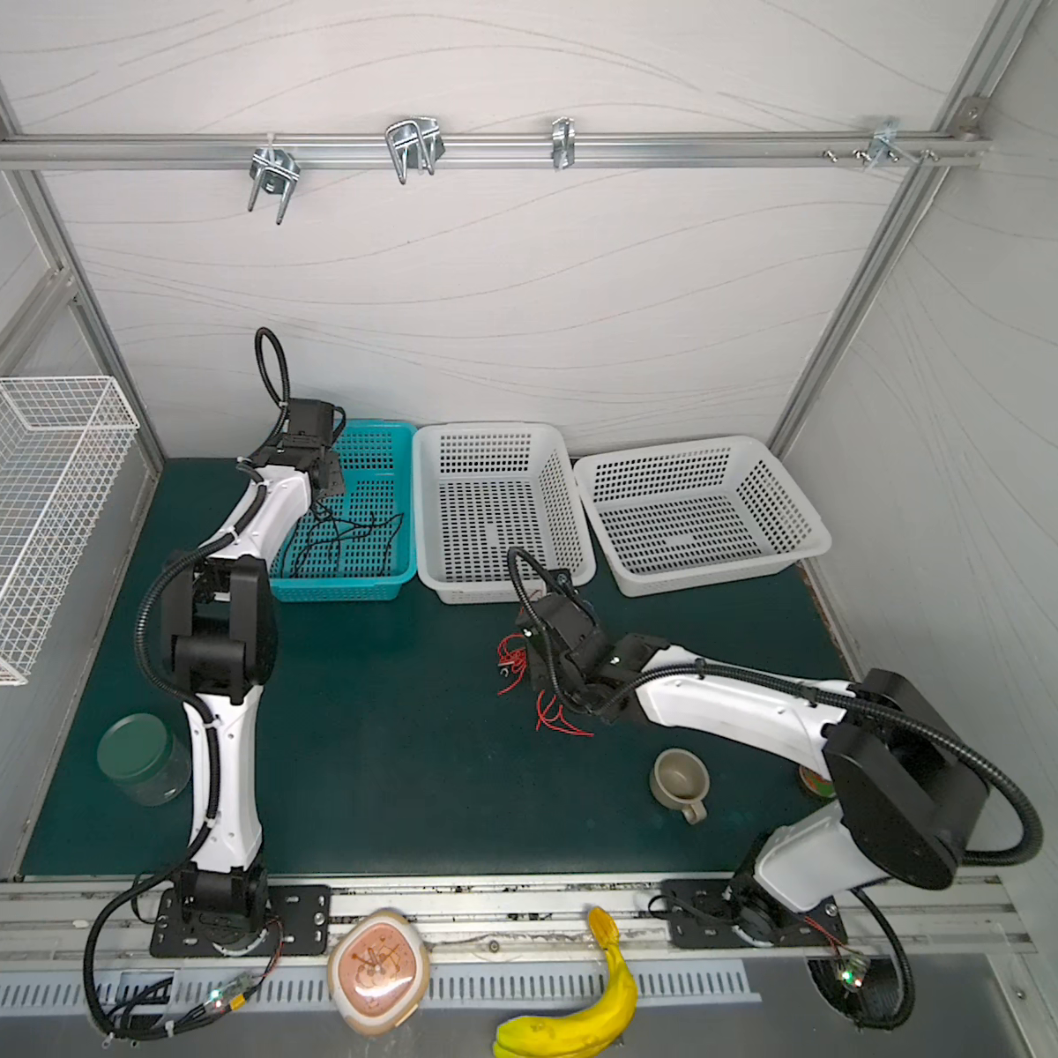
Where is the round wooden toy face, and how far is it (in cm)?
(381, 951), 70.8 cm
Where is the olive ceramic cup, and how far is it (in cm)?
(680, 778), 85.5 cm
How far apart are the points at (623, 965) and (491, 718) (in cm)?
32.5
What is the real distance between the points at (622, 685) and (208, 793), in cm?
41.4
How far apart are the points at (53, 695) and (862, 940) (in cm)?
109.3
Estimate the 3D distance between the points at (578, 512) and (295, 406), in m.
0.48
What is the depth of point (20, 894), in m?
0.79
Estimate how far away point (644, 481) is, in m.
1.07
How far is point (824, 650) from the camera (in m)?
1.00
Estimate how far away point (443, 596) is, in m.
1.02
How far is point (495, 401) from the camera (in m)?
1.20
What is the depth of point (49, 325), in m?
0.88
